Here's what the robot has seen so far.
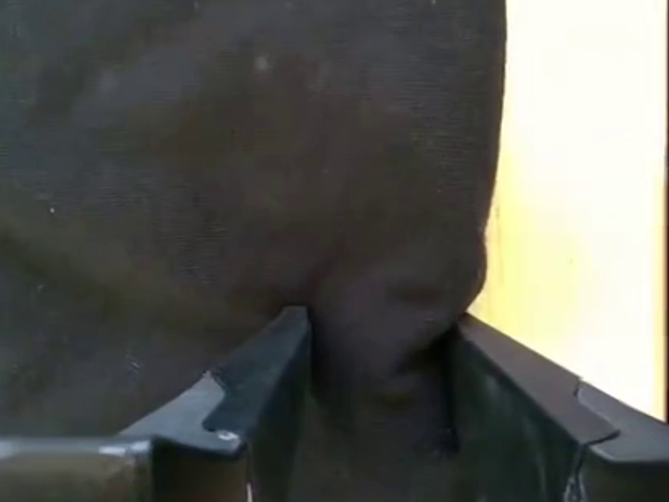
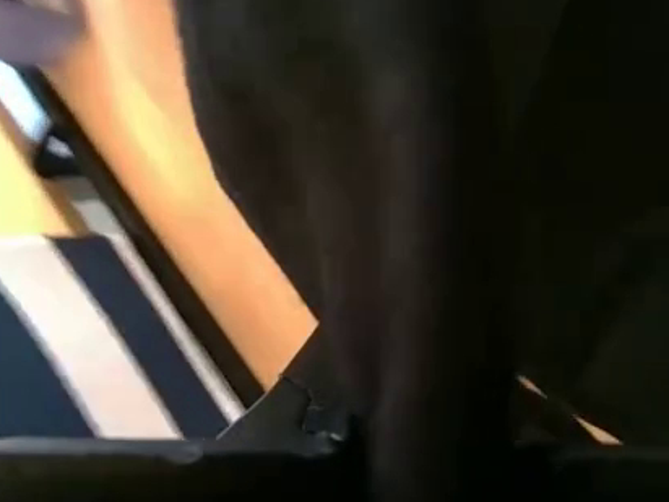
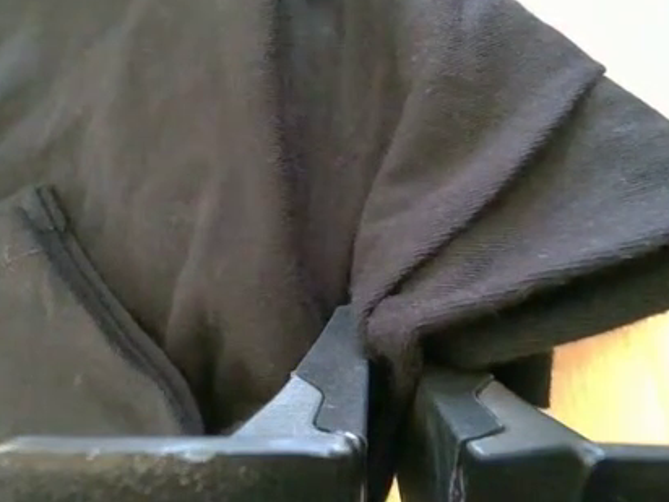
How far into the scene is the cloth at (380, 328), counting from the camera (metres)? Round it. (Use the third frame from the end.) 0.10 m or so.
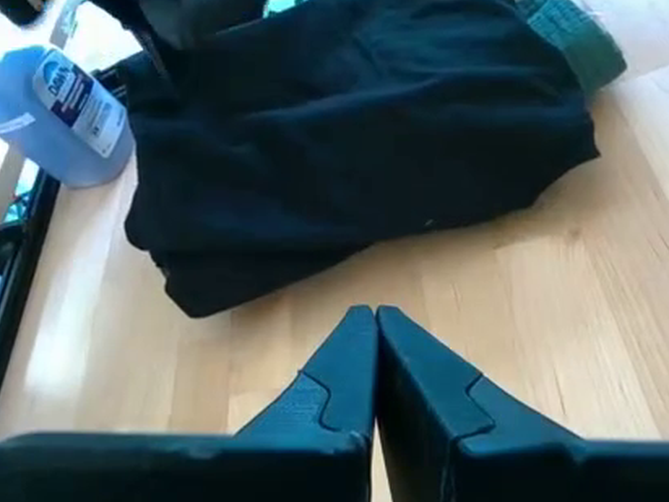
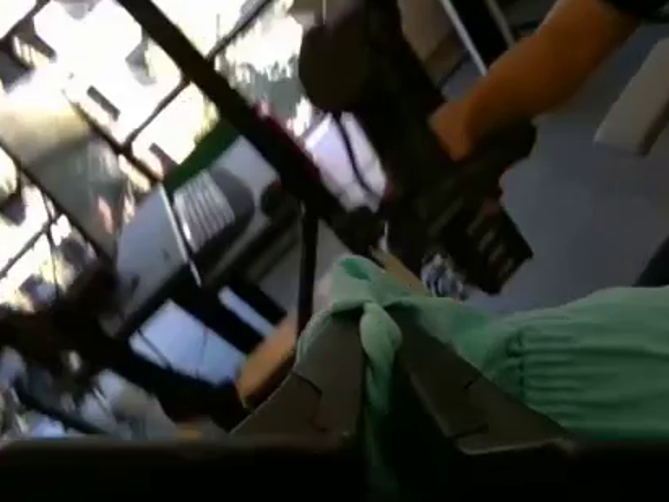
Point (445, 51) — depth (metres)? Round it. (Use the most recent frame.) Around 2.54 m.
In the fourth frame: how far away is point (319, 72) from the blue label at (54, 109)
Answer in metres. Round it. ~0.27 m
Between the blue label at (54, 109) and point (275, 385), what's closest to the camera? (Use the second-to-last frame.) The closer one is point (275, 385).
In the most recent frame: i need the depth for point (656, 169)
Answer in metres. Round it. The depth is 1.75 m.
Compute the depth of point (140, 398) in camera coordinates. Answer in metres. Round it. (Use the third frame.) 0.14 m from the camera.
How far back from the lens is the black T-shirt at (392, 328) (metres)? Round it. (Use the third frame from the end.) That's 0.09 m.
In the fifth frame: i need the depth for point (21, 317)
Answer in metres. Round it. I'd estimate 0.63 m.
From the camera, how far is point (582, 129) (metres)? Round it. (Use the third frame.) About 0.11 m from the camera.
